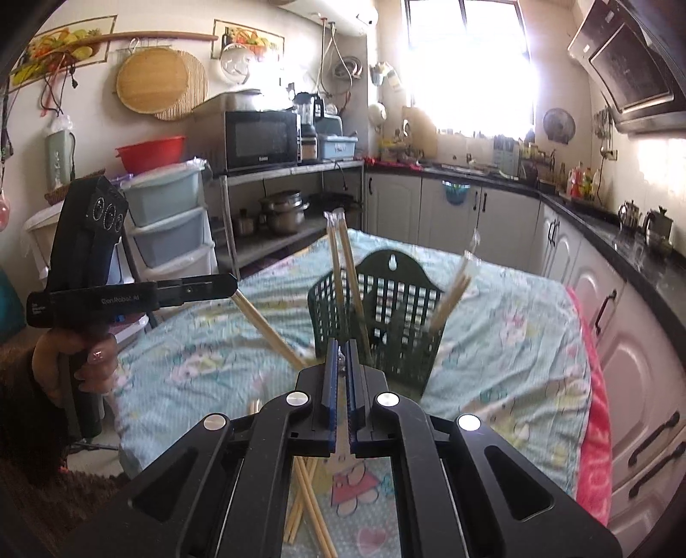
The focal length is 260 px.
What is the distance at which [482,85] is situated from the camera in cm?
152.5

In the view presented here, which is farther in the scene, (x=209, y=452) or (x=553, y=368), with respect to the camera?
(x=553, y=368)

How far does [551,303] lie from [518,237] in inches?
47.76

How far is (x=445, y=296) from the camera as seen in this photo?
24.6 centimetres

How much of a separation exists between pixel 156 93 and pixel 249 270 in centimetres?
99.6

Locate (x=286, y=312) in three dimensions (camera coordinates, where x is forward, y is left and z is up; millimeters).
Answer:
(492, 103, -57)

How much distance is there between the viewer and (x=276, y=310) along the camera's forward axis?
50.0 cm

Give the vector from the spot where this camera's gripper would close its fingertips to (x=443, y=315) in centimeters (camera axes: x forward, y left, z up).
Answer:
(12.5, -10.4, 0.3)

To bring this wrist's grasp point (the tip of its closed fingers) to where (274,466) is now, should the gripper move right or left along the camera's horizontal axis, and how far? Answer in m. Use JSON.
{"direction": "left", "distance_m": 0.017}

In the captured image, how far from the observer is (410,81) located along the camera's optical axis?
5.894 feet

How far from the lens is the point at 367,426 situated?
0.231 ft

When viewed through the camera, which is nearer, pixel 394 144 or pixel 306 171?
pixel 306 171

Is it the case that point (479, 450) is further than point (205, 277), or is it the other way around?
point (205, 277)

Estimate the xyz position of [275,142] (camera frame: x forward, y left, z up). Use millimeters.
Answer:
(1036, 293, 623)

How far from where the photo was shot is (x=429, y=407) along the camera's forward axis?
29.6 cm

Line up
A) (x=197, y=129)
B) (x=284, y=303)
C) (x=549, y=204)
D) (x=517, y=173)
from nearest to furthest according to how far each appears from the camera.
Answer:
1. (x=284, y=303)
2. (x=197, y=129)
3. (x=549, y=204)
4. (x=517, y=173)

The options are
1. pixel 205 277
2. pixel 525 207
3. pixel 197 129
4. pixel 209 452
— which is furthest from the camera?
pixel 525 207

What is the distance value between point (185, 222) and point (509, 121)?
2.38m

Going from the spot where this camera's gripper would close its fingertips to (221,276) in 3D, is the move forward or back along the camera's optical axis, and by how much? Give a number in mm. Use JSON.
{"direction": "forward", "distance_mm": 60}

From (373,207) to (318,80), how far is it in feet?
3.73

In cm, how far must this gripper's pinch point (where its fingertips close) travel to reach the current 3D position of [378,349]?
21.2

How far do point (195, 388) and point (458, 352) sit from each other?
1.341 feet

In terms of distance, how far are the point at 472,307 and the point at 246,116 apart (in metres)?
1.05

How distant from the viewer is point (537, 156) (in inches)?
56.25

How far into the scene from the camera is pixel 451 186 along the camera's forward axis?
1.44 metres

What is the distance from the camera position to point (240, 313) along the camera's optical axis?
496 millimetres

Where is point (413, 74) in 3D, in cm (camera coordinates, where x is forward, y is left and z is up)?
(177.9, -66.5, 189.1)
